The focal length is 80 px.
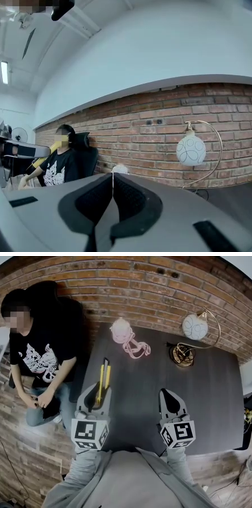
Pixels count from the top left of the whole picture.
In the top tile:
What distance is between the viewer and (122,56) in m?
0.598

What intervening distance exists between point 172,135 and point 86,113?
2.841 ft

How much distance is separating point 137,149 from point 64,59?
89.90 inches

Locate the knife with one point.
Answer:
[55,146]

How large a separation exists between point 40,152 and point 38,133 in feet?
10.880

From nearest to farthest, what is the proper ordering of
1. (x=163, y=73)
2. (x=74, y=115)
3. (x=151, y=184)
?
(x=151, y=184) < (x=163, y=73) < (x=74, y=115)

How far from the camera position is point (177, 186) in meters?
0.442

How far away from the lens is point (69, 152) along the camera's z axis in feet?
2.007

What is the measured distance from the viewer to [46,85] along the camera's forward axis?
1735 millimetres

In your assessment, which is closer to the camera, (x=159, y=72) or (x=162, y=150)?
(x=159, y=72)

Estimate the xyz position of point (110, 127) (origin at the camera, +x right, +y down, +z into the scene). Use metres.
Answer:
(-0.140, 0.017, 0.733)

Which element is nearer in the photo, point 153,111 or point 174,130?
point 174,130

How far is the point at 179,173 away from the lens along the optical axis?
0.459m

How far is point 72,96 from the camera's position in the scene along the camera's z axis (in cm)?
85.8

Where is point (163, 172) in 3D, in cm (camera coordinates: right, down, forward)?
(25.3, 29.8, 50.2)

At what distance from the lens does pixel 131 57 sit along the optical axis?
562 mm

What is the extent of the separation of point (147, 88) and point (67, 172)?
84.5cm

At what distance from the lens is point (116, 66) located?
2.017ft
